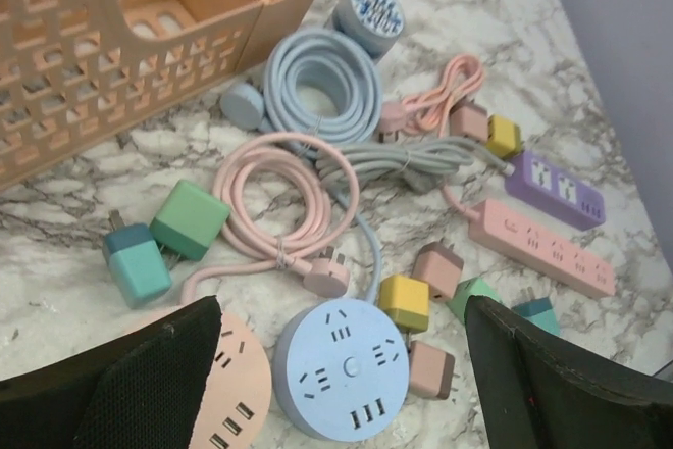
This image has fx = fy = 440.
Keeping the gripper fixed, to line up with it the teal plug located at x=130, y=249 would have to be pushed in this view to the right.
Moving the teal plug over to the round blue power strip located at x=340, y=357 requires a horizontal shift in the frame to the right.
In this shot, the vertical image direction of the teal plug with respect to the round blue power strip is up.
